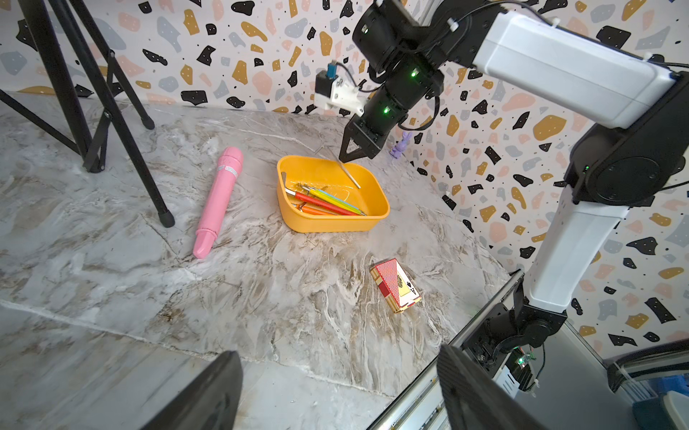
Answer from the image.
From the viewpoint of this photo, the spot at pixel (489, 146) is 73.8 cm away.
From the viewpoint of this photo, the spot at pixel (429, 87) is 33.2 cm away.
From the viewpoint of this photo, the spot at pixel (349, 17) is 64.5 cm away.
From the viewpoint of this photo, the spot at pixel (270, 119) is 66.5 cm away.
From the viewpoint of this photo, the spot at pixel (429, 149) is 88.4 cm away.
